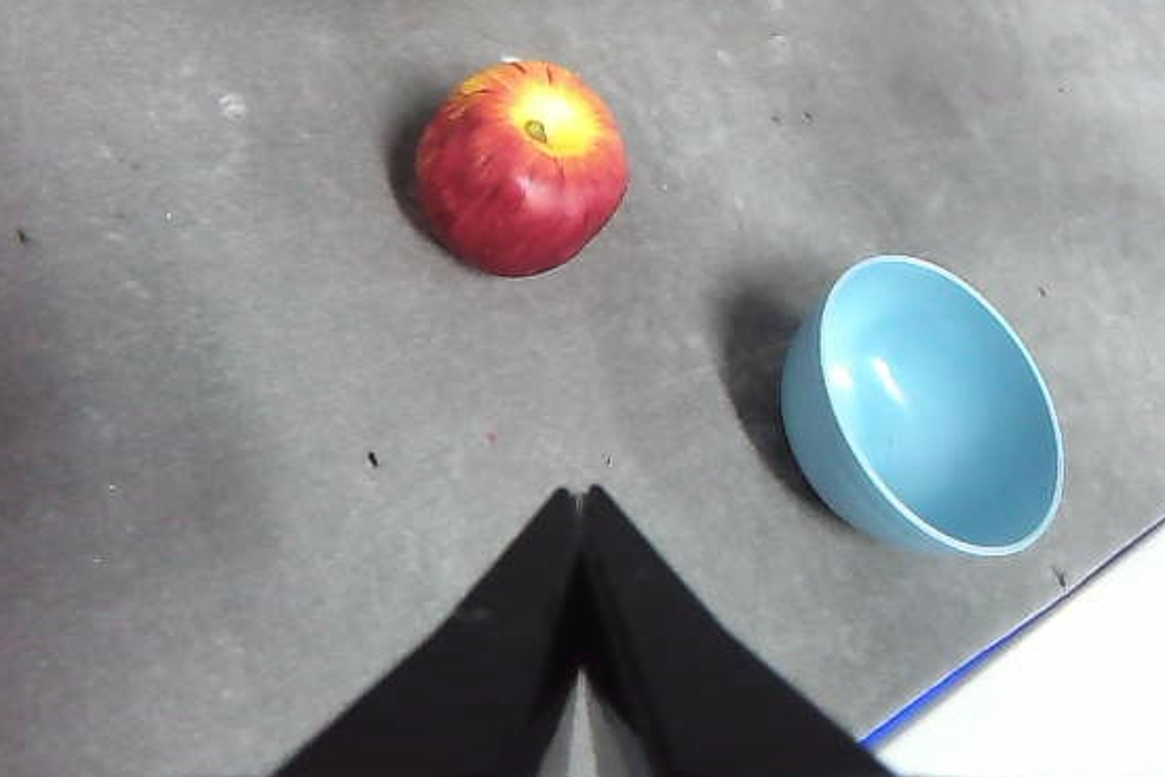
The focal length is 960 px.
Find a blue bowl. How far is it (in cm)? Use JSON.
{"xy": [919, 419], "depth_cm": 42.7}
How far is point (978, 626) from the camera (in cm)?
40.6
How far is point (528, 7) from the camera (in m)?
0.439
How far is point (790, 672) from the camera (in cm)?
35.2
